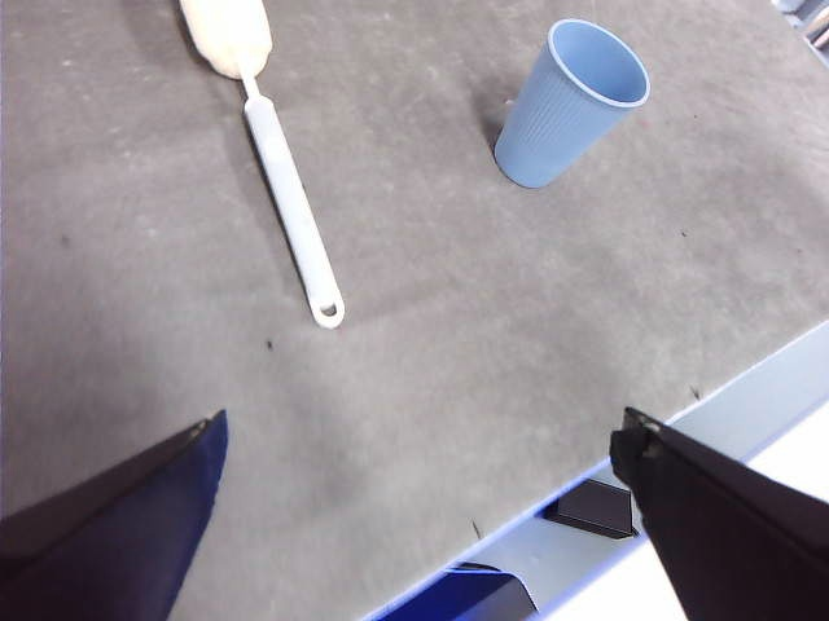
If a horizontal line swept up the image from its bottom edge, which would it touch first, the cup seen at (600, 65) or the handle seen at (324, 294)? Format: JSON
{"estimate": "the handle"}
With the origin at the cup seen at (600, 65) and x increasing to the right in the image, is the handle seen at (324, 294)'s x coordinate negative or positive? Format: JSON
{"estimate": "negative"}
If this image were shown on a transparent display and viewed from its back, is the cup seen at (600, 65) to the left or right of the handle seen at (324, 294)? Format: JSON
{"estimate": "left"}
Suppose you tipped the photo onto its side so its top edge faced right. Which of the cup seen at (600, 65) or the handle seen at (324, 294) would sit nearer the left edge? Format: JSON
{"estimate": "the handle"}
